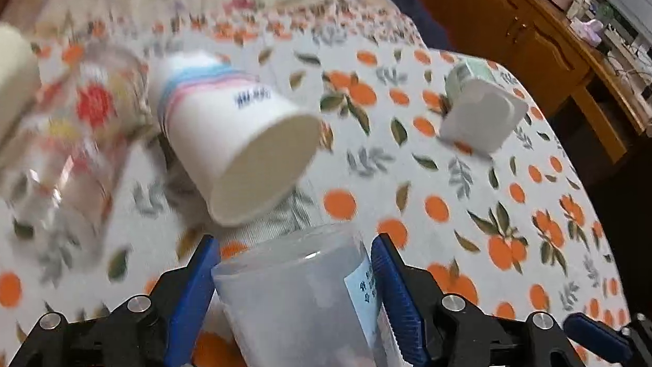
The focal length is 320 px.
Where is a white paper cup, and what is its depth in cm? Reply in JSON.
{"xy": [240, 140], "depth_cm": 12.7}
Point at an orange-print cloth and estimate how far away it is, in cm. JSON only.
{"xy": [508, 232], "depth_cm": 20.9}
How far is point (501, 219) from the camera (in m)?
0.214
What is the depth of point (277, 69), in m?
0.255
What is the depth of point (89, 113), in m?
0.134
